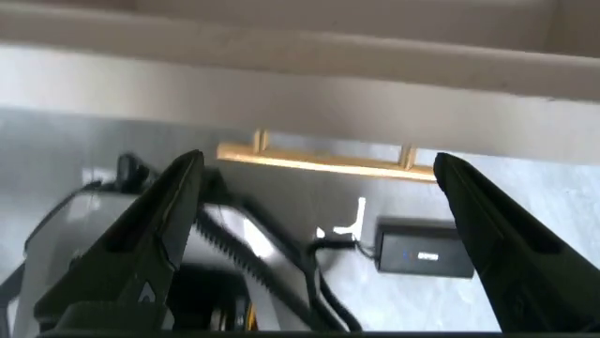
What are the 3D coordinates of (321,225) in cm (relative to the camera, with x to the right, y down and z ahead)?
(4.8, 12.4, 66.8)

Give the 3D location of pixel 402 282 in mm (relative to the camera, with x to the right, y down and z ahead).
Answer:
(231, 252, 679)

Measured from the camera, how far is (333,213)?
25.91 inches

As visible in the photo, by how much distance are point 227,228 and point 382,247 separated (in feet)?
1.169

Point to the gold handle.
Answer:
(327, 161)

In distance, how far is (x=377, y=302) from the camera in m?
0.695

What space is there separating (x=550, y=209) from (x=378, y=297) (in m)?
0.401

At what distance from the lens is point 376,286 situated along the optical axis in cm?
68.6

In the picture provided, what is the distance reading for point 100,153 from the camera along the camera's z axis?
2.200ft

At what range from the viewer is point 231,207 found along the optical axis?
435 millimetres

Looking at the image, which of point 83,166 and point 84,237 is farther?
point 83,166

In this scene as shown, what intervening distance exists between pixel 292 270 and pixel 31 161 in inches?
27.37

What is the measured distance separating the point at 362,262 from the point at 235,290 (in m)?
0.322

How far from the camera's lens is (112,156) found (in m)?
0.669

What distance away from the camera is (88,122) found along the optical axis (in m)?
0.662

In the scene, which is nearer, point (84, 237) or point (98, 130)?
point (84, 237)

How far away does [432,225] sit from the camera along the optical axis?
640 millimetres
